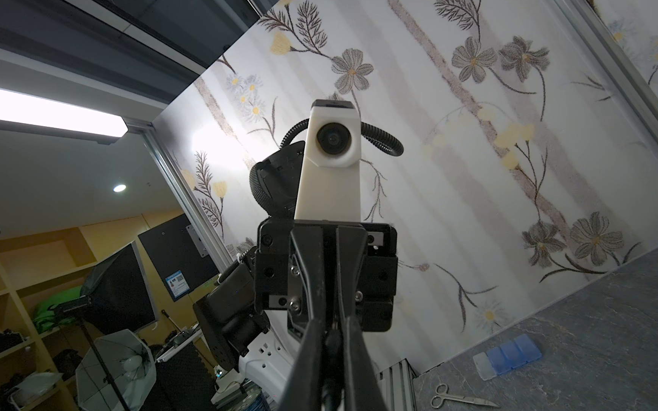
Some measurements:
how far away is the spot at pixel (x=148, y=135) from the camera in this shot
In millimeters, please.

775 millimeters

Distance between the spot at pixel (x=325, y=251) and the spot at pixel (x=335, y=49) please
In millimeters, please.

655 millimeters

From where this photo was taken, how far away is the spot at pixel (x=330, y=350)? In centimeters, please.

8.8 centimeters

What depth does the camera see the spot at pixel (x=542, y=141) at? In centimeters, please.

58.1 centimeters

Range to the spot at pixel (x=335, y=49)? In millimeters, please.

659 millimeters

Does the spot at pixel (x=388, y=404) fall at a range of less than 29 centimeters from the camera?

No

